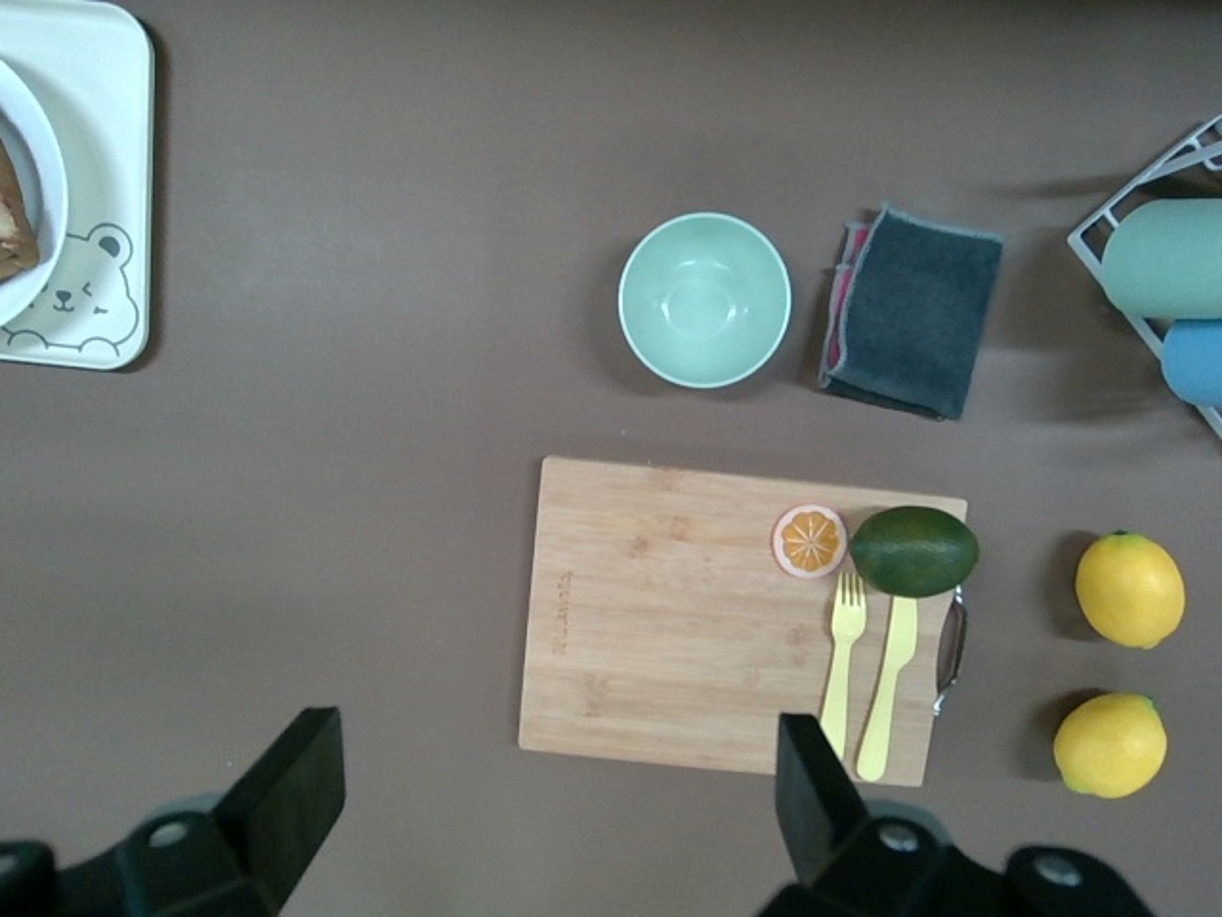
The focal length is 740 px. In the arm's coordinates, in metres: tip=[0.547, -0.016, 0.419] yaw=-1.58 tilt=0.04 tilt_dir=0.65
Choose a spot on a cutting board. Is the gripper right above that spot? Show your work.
Cutting board: at (673, 639)
Where the gripper would land: (610, 494)
Gap right in the picture ~ 0.048 m
Gap up in the picture ~ -0.117 m
Picture right, in the arm's axes = (cos(yaw), sin(yaw)) = (cos(-1.58), sin(-1.58)) = (-0.009, -1.000)
Picture up, in the arm's axes = (-sin(yaw), cos(yaw)) = (1.000, -0.009)
Move = gap right * picture right + gap up * picture up = 0.048 * (-0.009, -1.000) + (-0.117) * (1.000, -0.009) = (-0.117, -0.047) m
Target = tip + move = (0.547, -0.016) + (-0.117, -0.047) = (0.430, -0.063) m
Distance to move = sqrt((-0.117)**2 + (-0.047)**2) = 0.126 m
Lined up (within 0.02 m)? 0.126 >= 0.02, so no
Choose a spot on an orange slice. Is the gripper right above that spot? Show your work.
Orange slice: at (808, 535)
Where the gripper would land: (610, 494)
Gap right in the picture ~ 0.153 m
Gap up in the picture ~ -0.034 m
Picture right, in the arm's axes = (cos(yaw), sin(yaw)) = (cos(-1.58), sin(-1.58)) = (-0.009, -1.000)
Picture up, in the arm's axes = (-sin(yaw), cos(yaw)) = (1.000, -0.009)
Move = gap right * picture right + gap up * picture up = 0.153 * (-0.009, -1.000) + (-0.034) * (1.000, -0.009) = (-0.035, -0.153) m
Target = tip + move = (0.547, -0.016) + (-0.035, -0.153) = (0.512, -0.169) m
Distance to move = sqrt((-0.035)**2 + (-0.153)**2) = 0.157 m
Lined up (within 0.02 m)? 0.157 >= 0.02, so no
